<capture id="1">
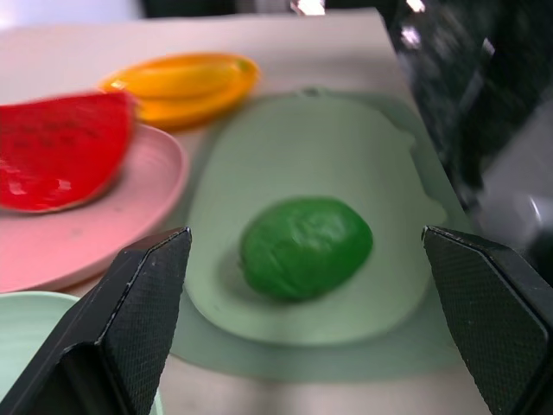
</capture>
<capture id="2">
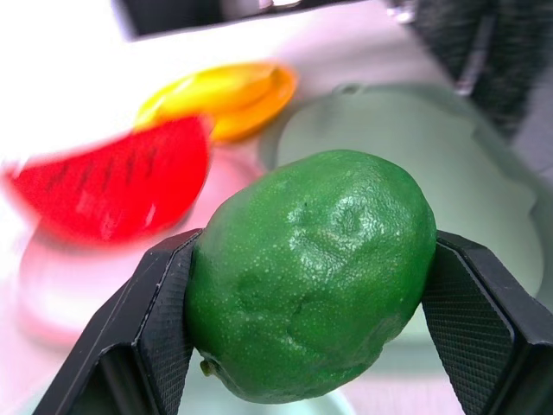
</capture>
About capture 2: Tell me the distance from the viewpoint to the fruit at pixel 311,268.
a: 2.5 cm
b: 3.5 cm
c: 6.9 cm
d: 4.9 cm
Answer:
c: 6.9 cm
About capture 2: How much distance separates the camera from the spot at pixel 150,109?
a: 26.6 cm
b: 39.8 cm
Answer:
b: 39.8 cm
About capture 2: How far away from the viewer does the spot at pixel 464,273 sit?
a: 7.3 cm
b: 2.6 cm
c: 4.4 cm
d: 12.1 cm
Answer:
a: 7.3 cm
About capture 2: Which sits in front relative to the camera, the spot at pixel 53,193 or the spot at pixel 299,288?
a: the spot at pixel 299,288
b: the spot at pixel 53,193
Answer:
a: the spot at pixel 299,288
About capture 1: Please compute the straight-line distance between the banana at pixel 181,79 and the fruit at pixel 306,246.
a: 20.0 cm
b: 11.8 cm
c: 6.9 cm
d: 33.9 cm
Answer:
d: 33.9 cm
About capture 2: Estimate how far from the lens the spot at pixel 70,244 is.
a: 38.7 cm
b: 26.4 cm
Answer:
b: 26.4 cm
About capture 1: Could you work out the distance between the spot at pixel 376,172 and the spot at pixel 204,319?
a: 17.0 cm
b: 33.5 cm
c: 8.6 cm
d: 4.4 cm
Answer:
a: 17.0 cm
